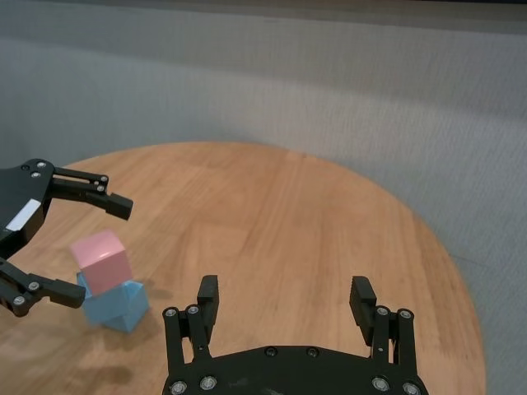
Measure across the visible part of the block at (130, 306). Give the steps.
Physical span: about 4.0 cm
Opposite edges: (117, 329), (143, 286)
Span in the image = sqrt((143 - 117)^2 + (329 - 286)^2) = 50 px
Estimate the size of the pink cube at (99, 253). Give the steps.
Physical span: about 4.0 cm
Opposite edges: (91, 236), (115, 285)
Span in the image = sqrt((115 - 91)^2 + (285 - 236)^2) = 55 px
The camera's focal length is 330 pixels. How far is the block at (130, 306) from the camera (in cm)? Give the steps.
Distance from the camera = focal length * physical span / span in the image = 330 * 4.0 / 50 = 26.4 cm
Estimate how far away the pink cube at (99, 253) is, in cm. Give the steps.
Distance from the camera = focal length * physical span / span in the image = 330 * 4.0 / 55 = 24.0 cm
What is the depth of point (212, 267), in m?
0.341
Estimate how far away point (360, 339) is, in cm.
27.3
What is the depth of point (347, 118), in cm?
50.9
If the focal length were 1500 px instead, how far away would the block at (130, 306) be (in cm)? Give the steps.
Distance from the camera = focal length * physical span / span in the image = 1500 * 4.0 / 50 = 120.0 cm
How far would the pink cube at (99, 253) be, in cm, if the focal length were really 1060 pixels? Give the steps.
Distance from the camera = focal length * physical span / span in the image = 1060 * 4.0 / 55 = 77.1 cm
